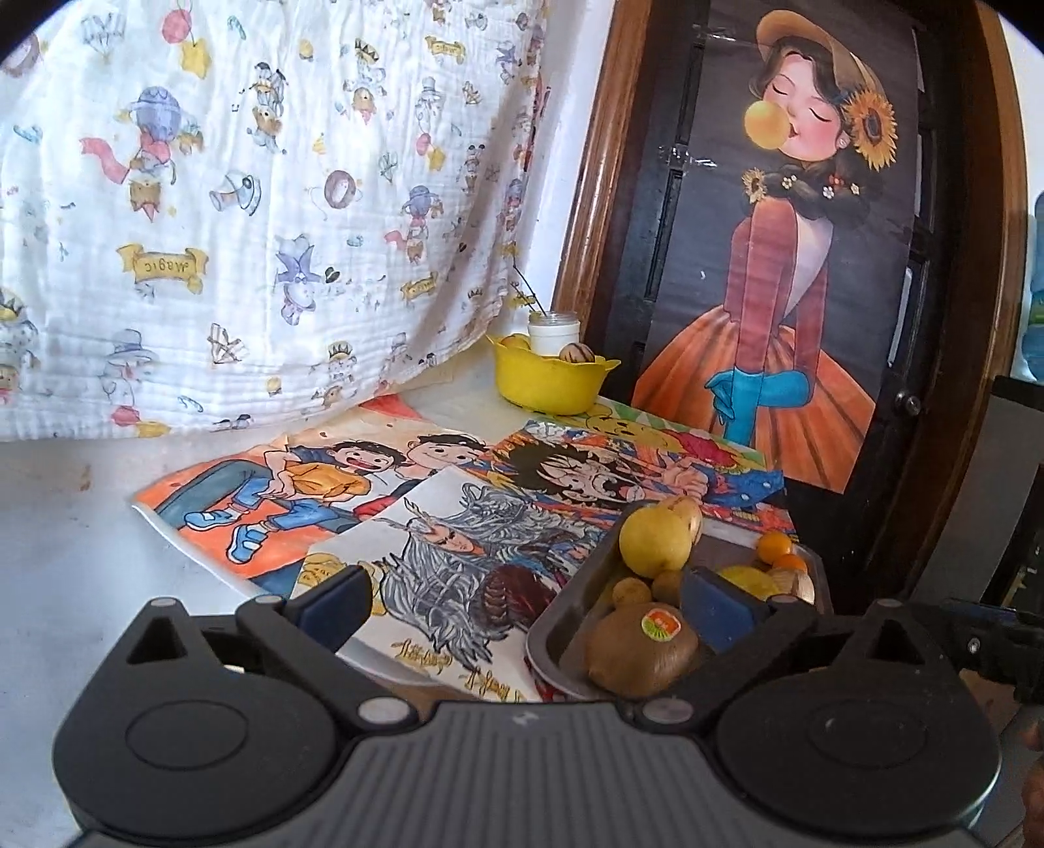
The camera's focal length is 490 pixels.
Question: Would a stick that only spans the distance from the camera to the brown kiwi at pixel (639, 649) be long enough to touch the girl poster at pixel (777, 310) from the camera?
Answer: No

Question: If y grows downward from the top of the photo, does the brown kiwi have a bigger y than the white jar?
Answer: Yes

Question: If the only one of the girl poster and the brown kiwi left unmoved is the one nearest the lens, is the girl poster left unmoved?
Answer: No

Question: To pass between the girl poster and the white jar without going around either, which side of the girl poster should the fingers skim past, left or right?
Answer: Left

